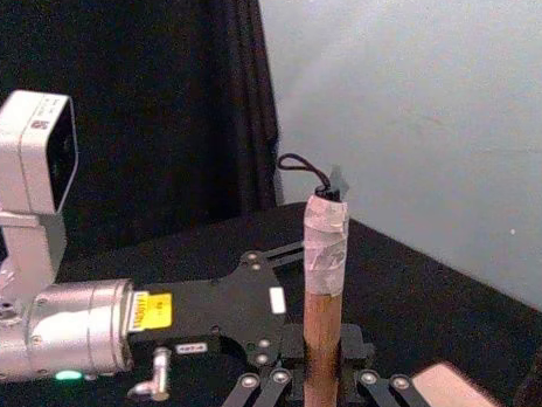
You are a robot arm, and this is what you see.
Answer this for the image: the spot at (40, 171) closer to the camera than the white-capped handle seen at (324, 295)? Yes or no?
no
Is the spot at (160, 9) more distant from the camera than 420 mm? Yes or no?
yes
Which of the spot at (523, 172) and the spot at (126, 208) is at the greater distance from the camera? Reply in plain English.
When the spot at (523, 172) and the spot at (126, 208) are compared by camera distance, the farther is the spot at (126, 208).
